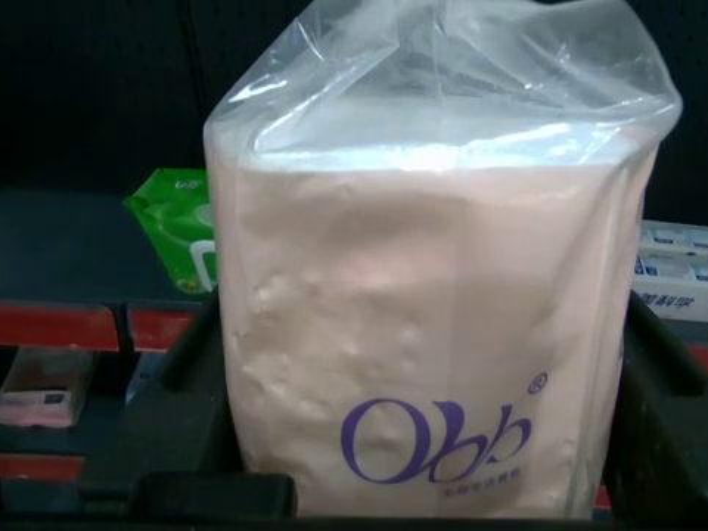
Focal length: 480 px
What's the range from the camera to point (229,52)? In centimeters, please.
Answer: Around 55.6cm
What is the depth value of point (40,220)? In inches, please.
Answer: Around 19.5in
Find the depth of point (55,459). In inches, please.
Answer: Around 28.9in
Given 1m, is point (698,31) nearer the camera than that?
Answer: Yes
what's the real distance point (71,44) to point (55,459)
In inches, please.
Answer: Around 23.0in
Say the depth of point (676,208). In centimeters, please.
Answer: Around 64.6cm
